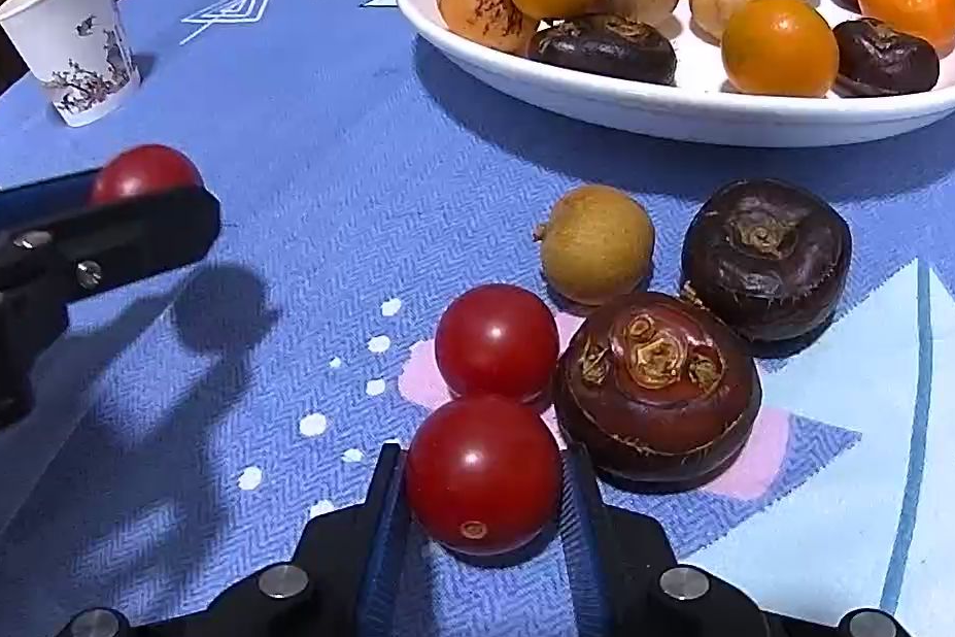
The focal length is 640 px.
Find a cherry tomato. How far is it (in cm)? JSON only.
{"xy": [483, 477], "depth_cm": 10.4}
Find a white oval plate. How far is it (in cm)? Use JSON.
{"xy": [689, 111], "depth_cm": 15.0}
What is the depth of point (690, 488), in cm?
12.3
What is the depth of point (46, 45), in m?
0.25
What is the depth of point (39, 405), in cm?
16.5
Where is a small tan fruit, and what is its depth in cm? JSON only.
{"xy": [597, 240], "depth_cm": 14.3}
